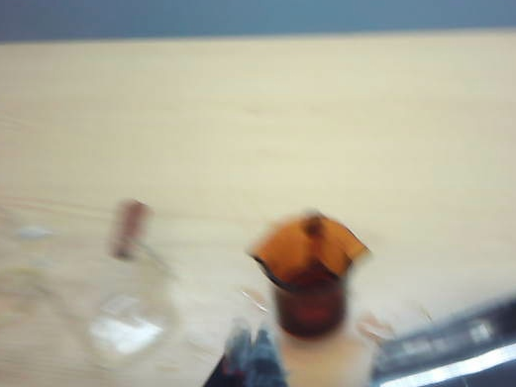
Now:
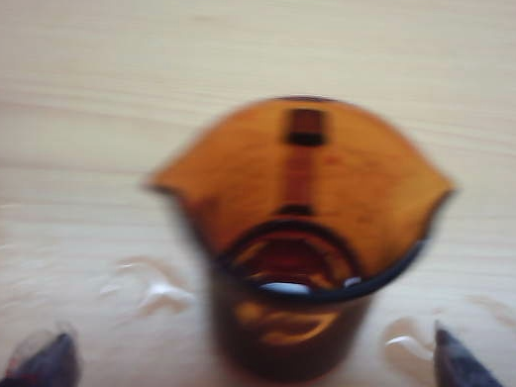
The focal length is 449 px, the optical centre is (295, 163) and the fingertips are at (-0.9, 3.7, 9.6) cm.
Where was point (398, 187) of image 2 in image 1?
[346, 248]
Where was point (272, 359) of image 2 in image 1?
[304, 327]
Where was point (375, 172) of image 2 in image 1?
[338, 243]
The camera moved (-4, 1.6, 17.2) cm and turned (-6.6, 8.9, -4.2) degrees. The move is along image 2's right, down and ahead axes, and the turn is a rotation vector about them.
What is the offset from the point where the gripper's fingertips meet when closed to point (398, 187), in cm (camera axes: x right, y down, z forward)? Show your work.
In image 1: (346, 248)
Lens distortion: small
Without the rotation = (346, 248) rotated by (6.6, -8.9, 4.2) degrees = (271, 196)
Shift in x = 271 - 398 = -127 px
Pixels from centre = 271 - 295 = -24 px
Depth = (focal length × move right - pixels from centre × move ahead) / shift = (449 × (-4) - (-24) × 17.2) / (-127) = (-1796 - (-412.8)) / (-127) = -1383.2 / (-127) = 10.9 cm
Right of the camera = (x - centre x) × depth / focal length = (398 - 295) × 10.9 / 449 = 2.5 cm
Down from the camera = (y - centre y) × depth / focal length = (187 - 163) × 10.9 / 449 = 0.6 cm
From the fingertips = (right, down, depth) - fingertips = (2.5, 0.6, 10.9) - (-0.9, 3.7, 9.6) = (3.4, -3.1, 1.3) cm
If I closed now, would that point be between the fingertips? no
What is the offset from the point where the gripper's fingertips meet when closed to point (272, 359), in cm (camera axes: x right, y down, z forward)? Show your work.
In image 1: (304, 327)
Lens distortion: small
Without the rotation = (304, 327) rotated by (6.6, -8.9, 4.2) degrees = (225, 270)
Shift in y = 270 - 359 = -89 px
Pixels from centre = 270 - 163 = 107 px
Depth = (focal length × move down - pixels from centre × move ahead) / shift = (449 × 1.6 - 107 × 17.2) / (-89) = (718.4 - 1840.4) / (-89) = -1122 / (-89) = 12.6 cm
Right of the camera = (x - centre x) × depth / focal length = (272 - 295) × 12.6 / 449 = -0.6 cm
Down from the camera = (y - centre y) × depth / focal length = (359 - 163) × 12.6 / 449 = 5.5 cm
From the fingertips = (right, down, depth) - fingertips = (-0.6, 5.5, 12.6) - (-0.9, 3.7, 9.6) = (0.3, 1.8, 3.0) cm
If I closed now, would that point be between the fingertips? no
